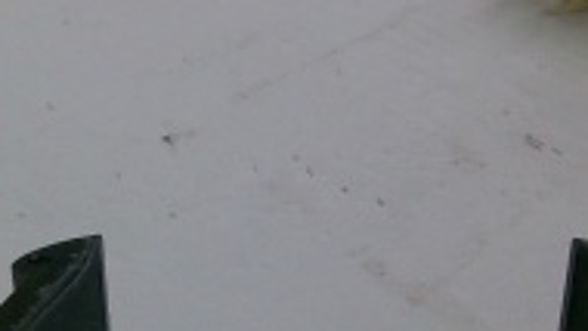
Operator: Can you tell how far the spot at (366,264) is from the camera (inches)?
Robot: 9 inches
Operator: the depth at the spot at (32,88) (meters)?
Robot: 0.30 meters
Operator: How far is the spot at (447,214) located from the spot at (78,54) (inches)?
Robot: 7 inches
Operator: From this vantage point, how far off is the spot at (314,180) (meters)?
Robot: 0.26 meters
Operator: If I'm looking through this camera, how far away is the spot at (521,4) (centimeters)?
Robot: 37 centimeters
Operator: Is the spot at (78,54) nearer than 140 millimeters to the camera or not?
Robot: No
